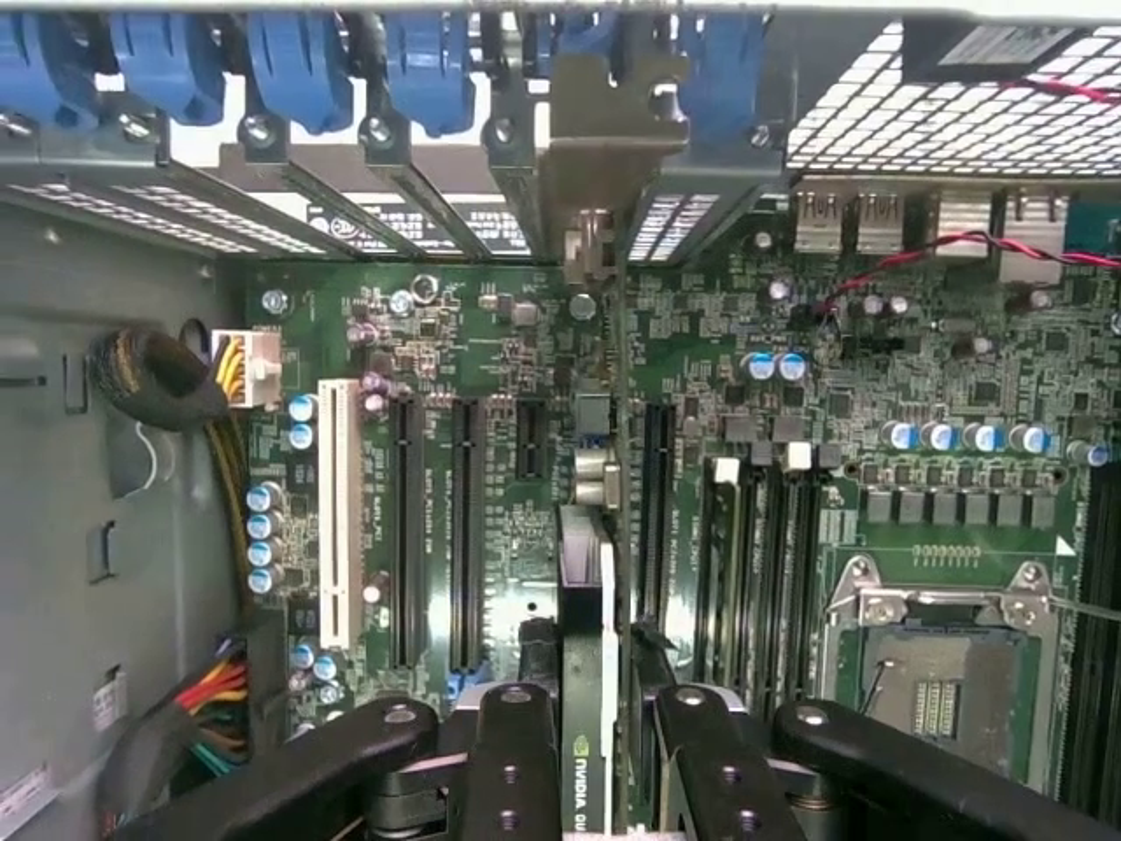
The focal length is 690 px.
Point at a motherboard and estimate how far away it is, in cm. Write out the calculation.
Pixel: (859, 482)
Endpoints: (251, 461), (1086, 525)
Apparent size = √((1086 - 251)² + (525 - 461)²) = 837 px
True size ≈ 27.4 cm
Depth = focal length × true size / apparent size = 690 × 27.4 / 837 = 22.6 cm
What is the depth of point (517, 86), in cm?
10.9
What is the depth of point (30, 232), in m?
0.146
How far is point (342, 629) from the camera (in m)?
0.220
